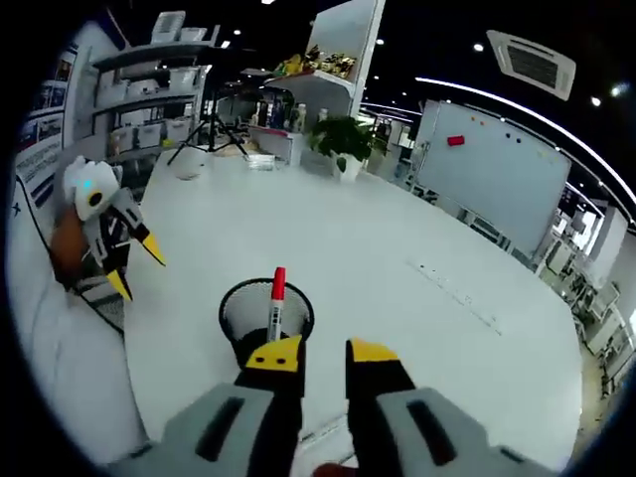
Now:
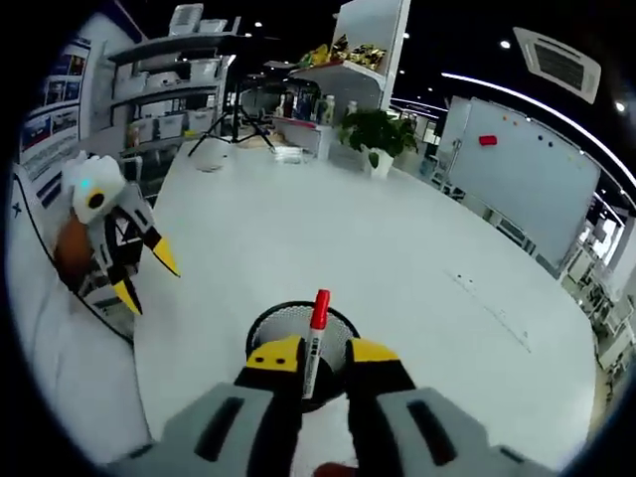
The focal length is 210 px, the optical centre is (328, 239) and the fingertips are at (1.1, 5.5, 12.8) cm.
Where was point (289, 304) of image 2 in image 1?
[252, 281]
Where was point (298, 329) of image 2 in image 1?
[261, 302]
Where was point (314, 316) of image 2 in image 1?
[273, 290]
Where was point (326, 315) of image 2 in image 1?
[285, 290]
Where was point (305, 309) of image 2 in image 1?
[268, 285]
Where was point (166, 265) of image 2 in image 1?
[154, 256]
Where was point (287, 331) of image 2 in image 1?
[255, 308]
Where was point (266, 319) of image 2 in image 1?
[232, 295]
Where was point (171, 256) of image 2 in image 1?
[158, 249]
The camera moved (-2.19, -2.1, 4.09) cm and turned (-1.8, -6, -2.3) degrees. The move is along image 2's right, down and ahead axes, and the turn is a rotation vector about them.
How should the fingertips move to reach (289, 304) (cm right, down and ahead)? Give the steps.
In image 1: (252, 281)
Lens distortion: small
With the camera's turn undone = (252, 281) rotated by (1.8, 6, 2.3) degrees = (275, 270)
Parallax in y = 270 - 304 = -34 px
Pixels from centre = 270 - 239 = 31 px
Depth = (focal length * move down - pixels from centre * move ahead) / parallax = (210 * (-2.1) - 31 * 4.09) / (-34) = (-441 - 126.79) / (-34) = -567.79 / (-34) = 16.7 cm
Right of the camera: about -3.3 cm
Down from the camera: about 5.5 cm
Offset = (right, down, depth) - fingertips = (-3.3, 5.5, 16.7) - (1.1, 5.5, 12.8) = (-4.4, 0.0, 3.9) cm
If I closed now, would that point be between the fingertips? no
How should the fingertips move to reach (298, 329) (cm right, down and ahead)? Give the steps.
In image 1: (261, 302)
Lens distortion: small
With the camera's turn undone = (261, 302) rotated by (1.8, 6, 2.3) degrees = (283, 291)
Parallax in y = 291 - 329 = -38 px
Pixels from centre = 291 - 239 = 52 px
Depth = (focal length * move down - pixels from centre * move ahead) / parallax = (210 * (-2.1) - 52 * 4.09) / (-38) = (-441 - 212.68) / (-38) = -653.68 / (-38) = 17.2 cm
Right of the camera: about -2.7 cm
Down from the camera: about 8.0 cm
Offset = (right, down, depth) - fingertips = (-2.7, 8.0, 17.2) - (1.1, 5.5, 12.8) = (-3.8, 2.5, 4.4) cm
If I closed now, would that point be between the fingertips? no
